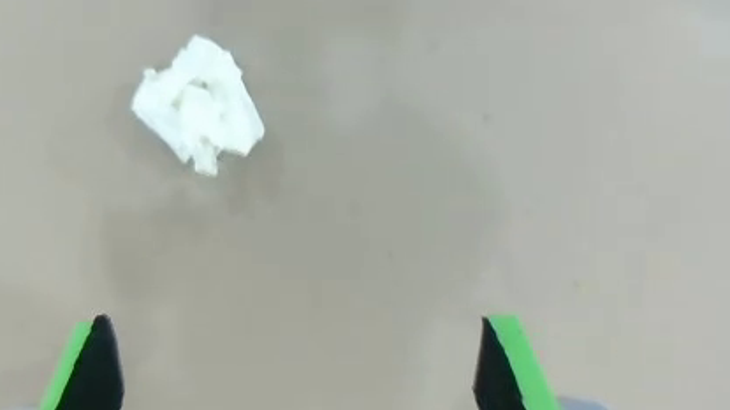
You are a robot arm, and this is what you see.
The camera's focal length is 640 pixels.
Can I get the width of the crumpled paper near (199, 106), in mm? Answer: About 39 millimeters across.
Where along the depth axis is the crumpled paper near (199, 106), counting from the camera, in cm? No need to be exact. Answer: It's 24 centimeters away.
